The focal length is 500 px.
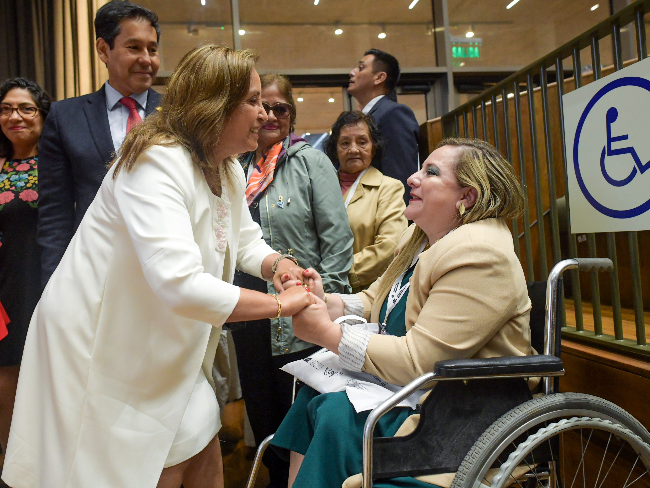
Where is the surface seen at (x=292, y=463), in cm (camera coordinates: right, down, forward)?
(-9, 58, 132)

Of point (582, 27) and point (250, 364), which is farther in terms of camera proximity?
point (582, 27)

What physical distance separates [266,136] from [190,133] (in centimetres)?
87

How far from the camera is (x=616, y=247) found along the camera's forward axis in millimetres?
2546

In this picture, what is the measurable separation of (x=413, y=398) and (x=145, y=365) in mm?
622

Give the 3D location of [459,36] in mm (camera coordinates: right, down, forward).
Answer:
(1247, -1921, 4613)

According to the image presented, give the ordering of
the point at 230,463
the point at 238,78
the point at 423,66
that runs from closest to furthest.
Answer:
the point at 238,78 → the point at 230,463 → the point at 423,66

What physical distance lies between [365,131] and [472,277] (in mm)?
1472

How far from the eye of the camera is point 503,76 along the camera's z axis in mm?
4684

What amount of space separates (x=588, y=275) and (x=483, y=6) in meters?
3.26

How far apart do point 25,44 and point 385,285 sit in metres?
3.56

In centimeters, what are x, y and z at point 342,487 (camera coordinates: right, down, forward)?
(4, 51, 106)

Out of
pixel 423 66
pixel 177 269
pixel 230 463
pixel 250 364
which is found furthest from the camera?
pixel 423 66

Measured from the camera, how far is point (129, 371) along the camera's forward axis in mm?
1116

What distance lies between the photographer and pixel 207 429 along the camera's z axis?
1.24 metres

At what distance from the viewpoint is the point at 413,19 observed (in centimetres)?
464

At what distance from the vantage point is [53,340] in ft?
3.70

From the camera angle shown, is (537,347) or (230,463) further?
(230,463)

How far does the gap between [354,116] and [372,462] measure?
1890 mm

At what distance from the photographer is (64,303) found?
1131mm

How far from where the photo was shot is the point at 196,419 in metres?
1.22

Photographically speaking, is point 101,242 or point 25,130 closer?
point 101,242

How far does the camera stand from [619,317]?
153cm
